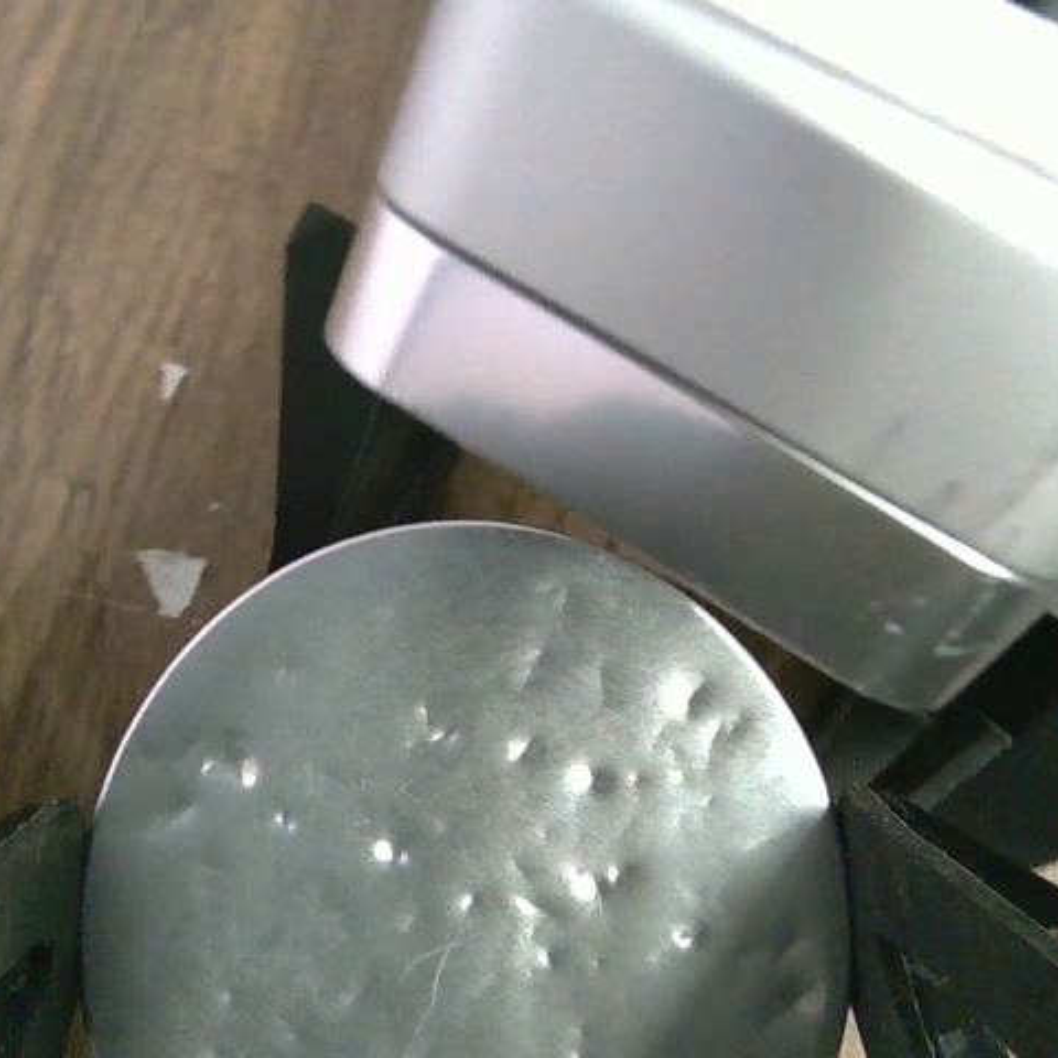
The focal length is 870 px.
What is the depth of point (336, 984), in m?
0.09
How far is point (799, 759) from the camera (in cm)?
9.3
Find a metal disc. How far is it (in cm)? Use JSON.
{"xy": [463, 794], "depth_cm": 9.2}
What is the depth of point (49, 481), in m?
0.17
